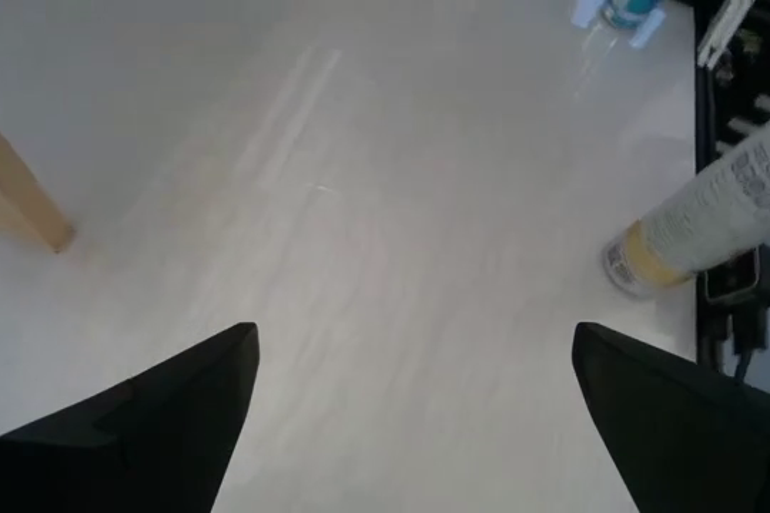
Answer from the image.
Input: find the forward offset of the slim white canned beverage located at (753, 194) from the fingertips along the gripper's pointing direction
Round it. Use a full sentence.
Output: The forward offset of the slim white canned beverage from the gripper's fingertips along the gripper's pointing direction is 16 cm.
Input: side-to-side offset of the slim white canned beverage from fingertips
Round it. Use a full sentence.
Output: The TCP must translate sideways to align with the slim white canned beverage, by 21 cm to the right.
